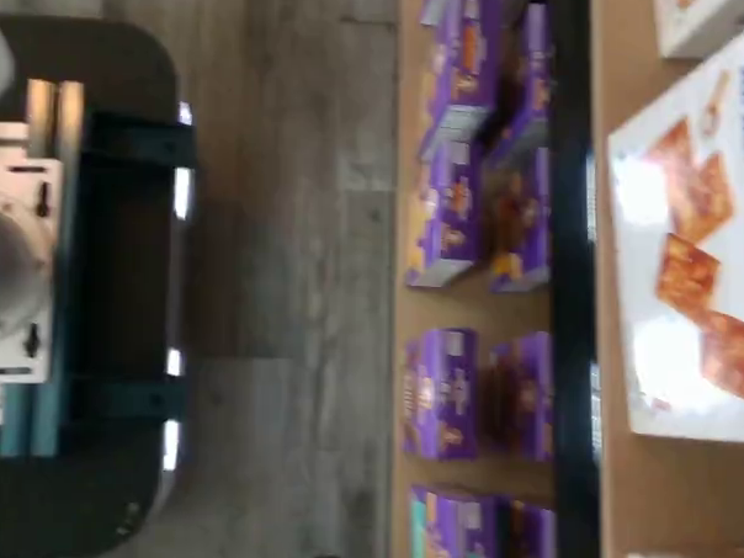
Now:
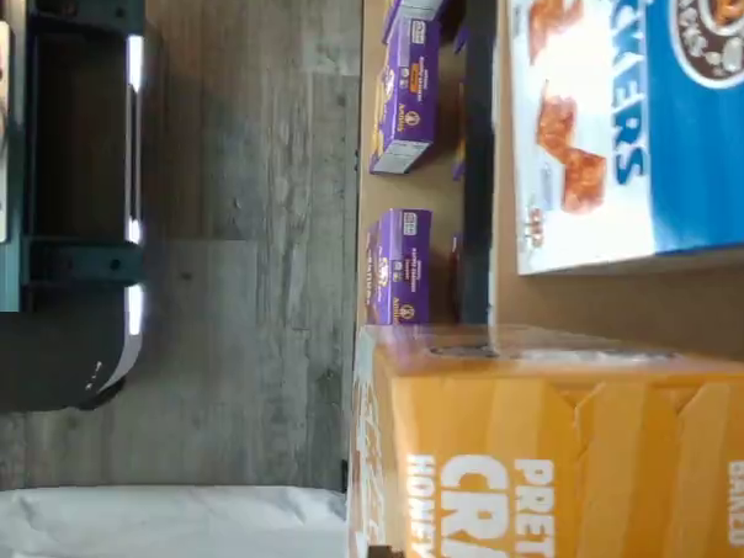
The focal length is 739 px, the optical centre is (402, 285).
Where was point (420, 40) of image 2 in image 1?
[463, 161]
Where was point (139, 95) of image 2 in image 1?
[184, 225]
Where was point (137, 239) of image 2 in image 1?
[177, 371]
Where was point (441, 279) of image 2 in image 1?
[480, 396]
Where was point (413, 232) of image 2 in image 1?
[459, 352]
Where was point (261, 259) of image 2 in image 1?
[293, 377]
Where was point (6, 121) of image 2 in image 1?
[55, 258]
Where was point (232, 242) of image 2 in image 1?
[263, 360]
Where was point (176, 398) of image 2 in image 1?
[203, 529]
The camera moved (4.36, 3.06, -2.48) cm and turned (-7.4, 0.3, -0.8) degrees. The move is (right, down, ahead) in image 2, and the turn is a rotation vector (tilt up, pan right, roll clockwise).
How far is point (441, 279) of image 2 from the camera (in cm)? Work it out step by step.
Same point in image 1: (480, 396)
Lens distortion: small
Without the rotation = (480, 396) rotated by (7.4, -0.3, 0.8) degrees = (474, 301)
Disparity in x = 474 - 441 = 33 px
Pixels from centre = 474 - 402 = 72 px
Depth = (focal length · move right - pixels from centre · move ahead) / disparity = (739 · 4.36 - 72 · (-2.48)) / 33 = (3222.04 - (-178.56)) / 33 = 3400.6 / 33 = 103.0 cm
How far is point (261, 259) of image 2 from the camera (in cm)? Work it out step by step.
Same point in image 1: (293, 377)
Lens distortion: small
Without the rotation = (293, 377) rotated by (7.4, -0.3, 0.8) degrees = (289, 280)
Disparity in x = 289 - 261 = 28 px
Pixels from centre = 289 - 402 = -113 px
Depth = (focal length · move right - pixels from centre · move ahead) / disparity = (739 · 4.36 - (-113) · (-2.48)) / 28 = (3222.04 - 280.24) / 28 = 2941.8 / 28 = 105.1 cm
